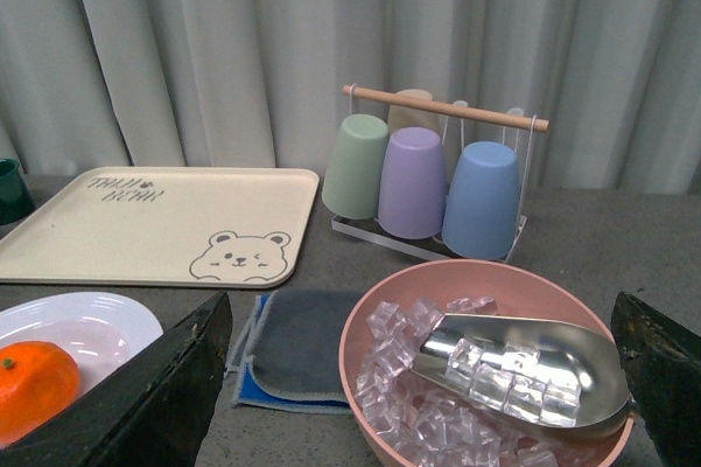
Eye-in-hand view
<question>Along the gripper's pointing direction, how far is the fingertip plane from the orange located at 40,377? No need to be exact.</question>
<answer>Around 17 cm.</answer>
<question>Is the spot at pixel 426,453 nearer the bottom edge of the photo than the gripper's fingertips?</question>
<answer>Yes.</answer>
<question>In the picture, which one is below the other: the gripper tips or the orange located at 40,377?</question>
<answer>The orange located at 40,377.</answer>
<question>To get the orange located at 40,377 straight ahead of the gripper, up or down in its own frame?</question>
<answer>Down.</answer>
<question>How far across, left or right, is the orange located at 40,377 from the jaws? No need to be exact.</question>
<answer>27 cm left.</answer>
